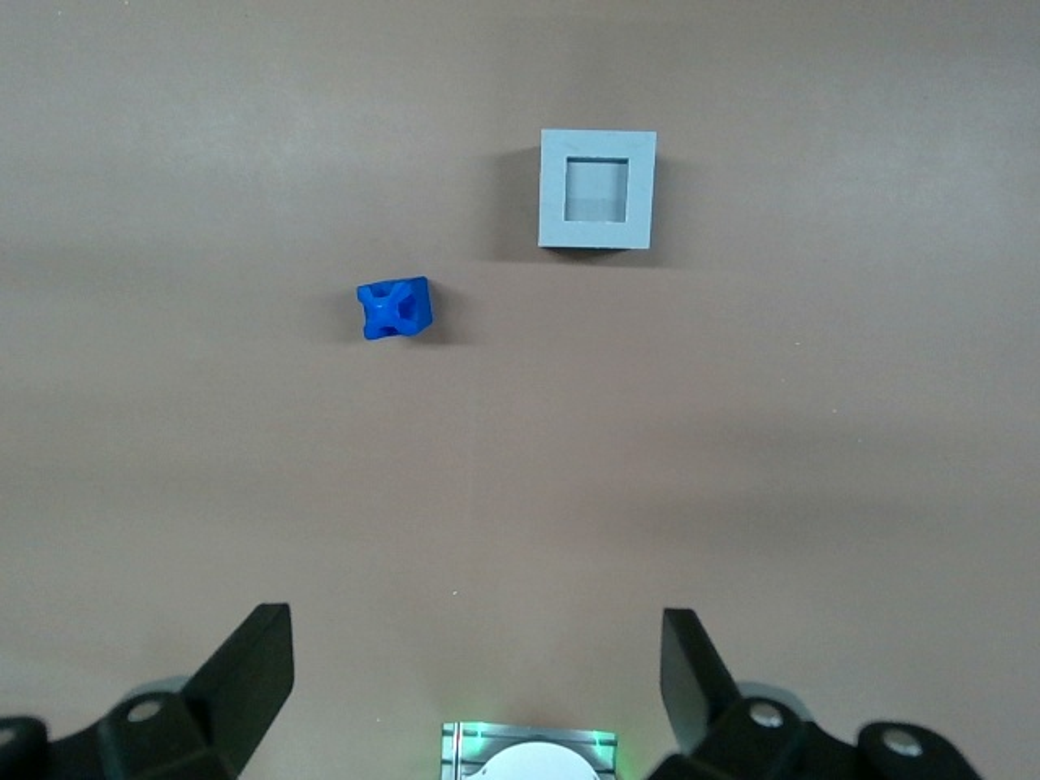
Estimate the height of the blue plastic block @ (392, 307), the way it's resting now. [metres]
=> It's 0.089 meters tall.
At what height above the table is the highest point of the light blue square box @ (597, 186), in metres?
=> It reaches 0.079 meters.
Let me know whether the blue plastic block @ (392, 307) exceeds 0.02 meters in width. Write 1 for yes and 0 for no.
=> 1
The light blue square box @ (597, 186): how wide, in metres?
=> About 0.090 meters.
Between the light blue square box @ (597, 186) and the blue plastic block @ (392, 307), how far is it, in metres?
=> Close to 0.194 meters.
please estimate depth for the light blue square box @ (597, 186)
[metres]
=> About 0.510 meters.
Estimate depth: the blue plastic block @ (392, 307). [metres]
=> Roughly 0.512 meters.
